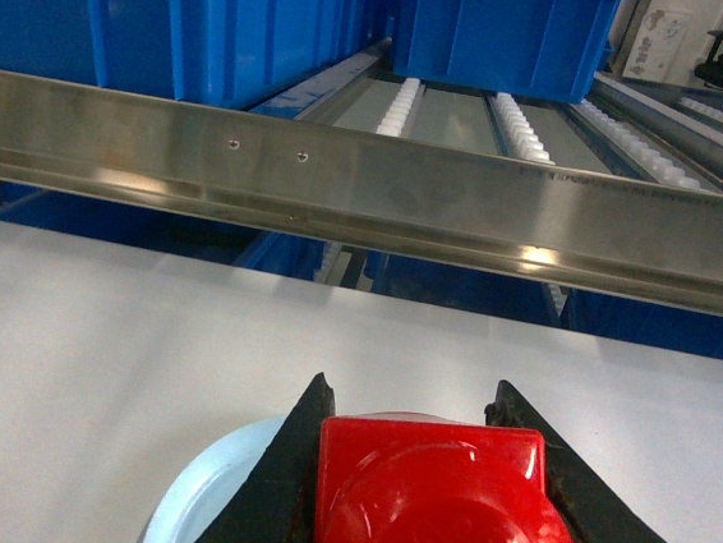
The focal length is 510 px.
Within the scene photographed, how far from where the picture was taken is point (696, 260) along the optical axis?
0.403 meters

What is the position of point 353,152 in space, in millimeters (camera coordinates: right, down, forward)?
(-6, -92, 397)

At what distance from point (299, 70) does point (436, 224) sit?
0.314m

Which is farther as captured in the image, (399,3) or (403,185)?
(399,3)

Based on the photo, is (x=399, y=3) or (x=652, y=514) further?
(x=399, y=3)

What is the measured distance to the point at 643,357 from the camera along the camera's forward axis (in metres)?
0.491

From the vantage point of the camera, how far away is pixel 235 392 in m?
0.408

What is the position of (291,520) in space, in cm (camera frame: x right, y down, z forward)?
(-0.9, 3.1, 6.3)

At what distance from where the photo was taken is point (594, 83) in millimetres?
1013

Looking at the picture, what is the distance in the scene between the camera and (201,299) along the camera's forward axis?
0.488 m

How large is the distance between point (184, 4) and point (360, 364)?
12.27 inches

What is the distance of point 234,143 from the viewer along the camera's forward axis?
0.412 meters

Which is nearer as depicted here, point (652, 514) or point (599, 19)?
point (652, 514)

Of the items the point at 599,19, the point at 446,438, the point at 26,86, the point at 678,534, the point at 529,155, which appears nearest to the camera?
the point at 446,438

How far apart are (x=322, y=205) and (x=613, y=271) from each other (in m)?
0.250

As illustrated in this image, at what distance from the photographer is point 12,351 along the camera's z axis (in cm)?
41.7

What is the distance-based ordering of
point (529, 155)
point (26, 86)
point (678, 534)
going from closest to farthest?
point (678, 534), point (26, 86), point (529, 155)

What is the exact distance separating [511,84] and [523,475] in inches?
34.13

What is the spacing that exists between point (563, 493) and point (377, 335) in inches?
16.11

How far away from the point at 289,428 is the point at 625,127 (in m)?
0.847

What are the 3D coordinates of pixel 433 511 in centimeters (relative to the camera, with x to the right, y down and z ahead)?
(0.9, 2.9, 6.1)

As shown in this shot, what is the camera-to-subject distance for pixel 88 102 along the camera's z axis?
0.407m

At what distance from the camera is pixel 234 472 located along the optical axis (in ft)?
1.132
